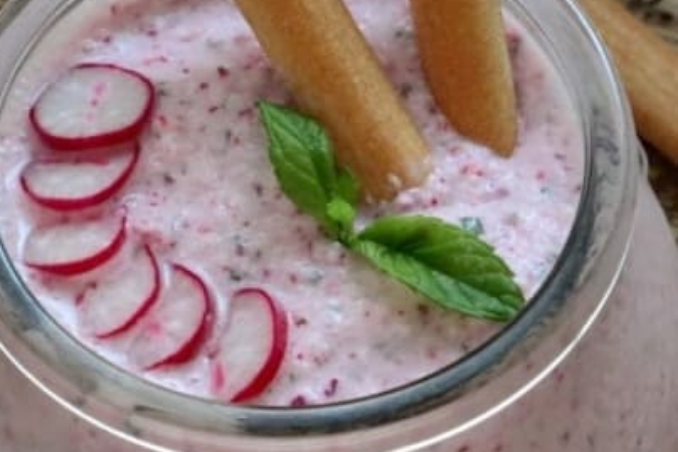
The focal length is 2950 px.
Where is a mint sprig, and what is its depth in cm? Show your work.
Position in the image: (389, 237)
Edge pixels: (258, 106), (513, 315)
Apparent span = √((513 - 258)² + (315 - 106)²) = 330 px
Real span ≈ 4.2 cm
Distance from the camera = focal length × real span / apparent span = 2950 × 4.2 / 330 = 37.5 cm
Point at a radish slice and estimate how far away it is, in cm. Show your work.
Position in the image: (93, 108)
Edge pixels: (32, 123), (153, 91)
Apparent span = √((153 - 32)² + (123 - 91)²) = 125 px
Real span ≈ 1.7 cm
Distance from the camera = focal length × real span / apparent span = 2950 × 1.7 / 125 = 40.1 cm
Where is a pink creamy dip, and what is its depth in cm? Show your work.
Position in the image: (244, 197)
Edge pixels: (7, 106), (557, 252)
Apparent span = √((557 - 7)² + (252 - 106)²) = 569 px
Real span ≈ 7.5 cm
Distance from the camera = focal length × real span / apparent span = 2950 × 7.5 / 569 = 38.9 cm
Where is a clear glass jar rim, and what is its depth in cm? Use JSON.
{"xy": [209, 410], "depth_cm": 35.9}
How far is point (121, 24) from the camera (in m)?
0.414
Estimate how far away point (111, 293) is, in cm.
37.9
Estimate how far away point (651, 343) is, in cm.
39.5
